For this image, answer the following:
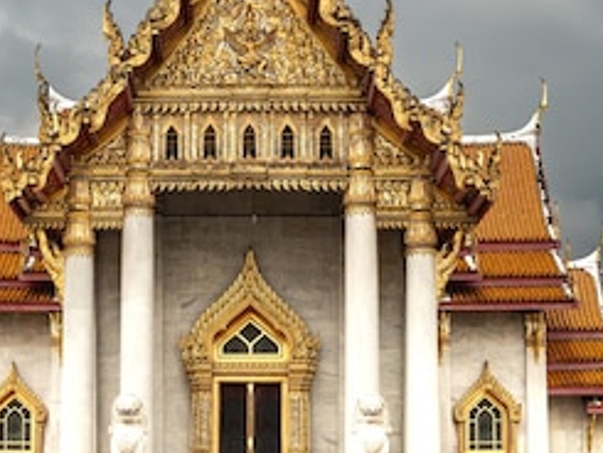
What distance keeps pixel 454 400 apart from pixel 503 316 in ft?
5.57

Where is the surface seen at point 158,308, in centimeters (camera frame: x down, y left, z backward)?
(128, 222, -2751)

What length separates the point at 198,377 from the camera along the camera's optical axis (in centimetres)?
2725

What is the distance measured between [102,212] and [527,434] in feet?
27.9

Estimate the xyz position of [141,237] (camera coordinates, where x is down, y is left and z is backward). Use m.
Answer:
(0.16, 2.26, -24.93)

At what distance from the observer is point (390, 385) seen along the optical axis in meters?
27.2

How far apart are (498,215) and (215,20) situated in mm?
8013

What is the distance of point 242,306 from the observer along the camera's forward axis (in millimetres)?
27393

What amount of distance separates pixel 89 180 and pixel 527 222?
9130 millimetres

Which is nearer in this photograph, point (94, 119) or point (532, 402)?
point (94, 119)

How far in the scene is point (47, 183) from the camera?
25.5m

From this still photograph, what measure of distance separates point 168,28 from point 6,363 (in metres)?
7.33

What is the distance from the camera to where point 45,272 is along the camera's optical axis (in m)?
28.6

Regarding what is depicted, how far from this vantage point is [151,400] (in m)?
25.1

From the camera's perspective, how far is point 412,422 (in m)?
24.9

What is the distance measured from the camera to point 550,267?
99.4ft

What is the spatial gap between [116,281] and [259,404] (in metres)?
2.91

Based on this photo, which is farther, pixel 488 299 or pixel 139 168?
pixel 488 299

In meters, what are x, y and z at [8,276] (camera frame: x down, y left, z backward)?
(0.85, 4.93, -29.72)

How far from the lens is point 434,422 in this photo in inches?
980
